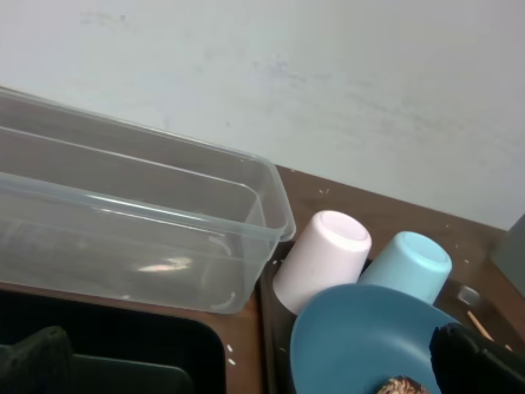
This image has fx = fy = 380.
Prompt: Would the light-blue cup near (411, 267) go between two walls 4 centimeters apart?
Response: No.

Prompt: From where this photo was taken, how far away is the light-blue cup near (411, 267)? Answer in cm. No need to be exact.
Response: About 34 centimeters.

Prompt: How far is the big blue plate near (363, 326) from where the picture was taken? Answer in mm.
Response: About 342 millimeters.

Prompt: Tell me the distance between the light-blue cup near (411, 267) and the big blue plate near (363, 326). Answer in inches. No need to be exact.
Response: About 3 inches.

